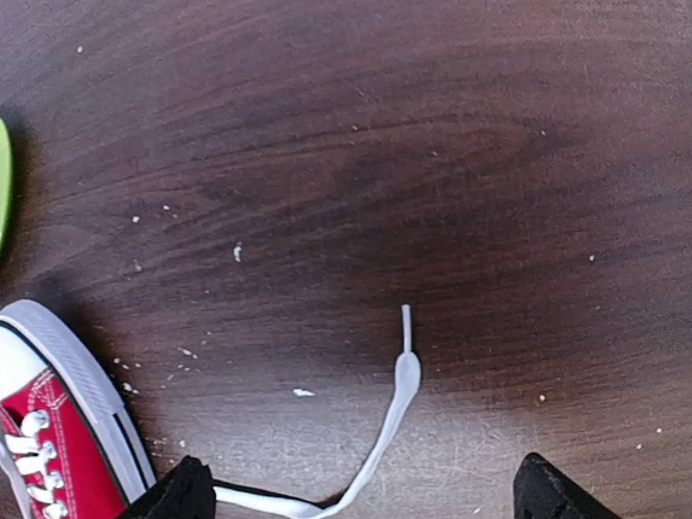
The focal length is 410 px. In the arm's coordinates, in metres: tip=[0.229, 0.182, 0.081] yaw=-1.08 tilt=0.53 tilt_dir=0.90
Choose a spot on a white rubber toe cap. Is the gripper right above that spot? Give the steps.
White rubber toe cap: pixel (15, 366)
Going straight down, the gripper lands at: (401, 407)
Error right in the image ≈ -0.194 m
Error up in the image ≈ 0.010 m
Image right, in the arm's axes = (cos(yaw), sin(yaw)) = (cos(-1.08), sin(-1.08)) = (0.471, -0.882)
Image up, in the arm's axes = (-sin(yaw), cos(yaw)) = (0.882, 0.471)
Move = error right · image right + error up · image up = -0.194 · (0.471, -0.882) + 0.010 · (0.882, 0.471) = (-0.083, 0.176) m
Goal = tip + move = (0.229, 0.182) + (-0.083, 0.176) = (0.146, 0.358) m
Length of the move = √((-0.083)² + 0.176²) = 0.195 m
Lined up (within 0.02 m)? 0.195 ≥ 0.02, so no
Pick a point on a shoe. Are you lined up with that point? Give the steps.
Shoe: pixel (76, 466)
Going straight down, the gripper lands at: (401, 407)
Error right in the image ≈ -0.152 m
Error up in the image ≈ -0.038 m
Image right, in the arm's axes = (cos(yaw), sin(yaw)) = (cos(-1.08), sin(-1.08)) = (0.471, -0.882)
Image up, in the arm's axes = (-sin(yaw), cos(yaw)) = (0.882, 0.471)
Move = error right · image right + error up · image up = -0.152 · (0.471, -0.882) + (-0.038) · (0.882, 0.471) = (-0.105, 0.116) m
Goal = tip + move = (0.229, 0.182) + (-0.105, 0.116) = (0.124, 0.298) m
Length of the move = √((-0.105)² + 0.116²) = 0.156 m
Lined up (within 0.02 m)? 0.156 ≥ 0.02, so no
